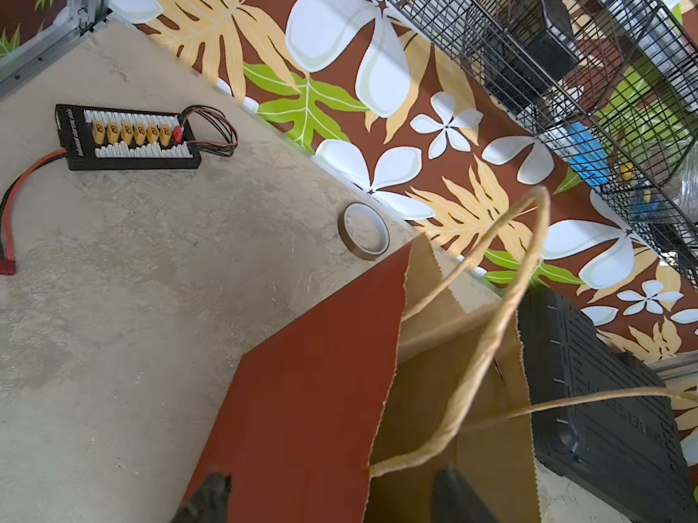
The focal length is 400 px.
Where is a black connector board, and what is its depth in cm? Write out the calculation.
Pixel: (105, 136)
Edges: (127, 109), (127, 169)
Apparent size = 169 - 109 = 60 px
True size ≈ 7.0 cm
Depth = focal length × true size / apparent size = 400 × 7.0 / 60 = 46.7 cm
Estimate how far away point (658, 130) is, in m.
0.489
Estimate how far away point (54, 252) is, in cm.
37.5
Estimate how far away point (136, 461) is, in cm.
34.3
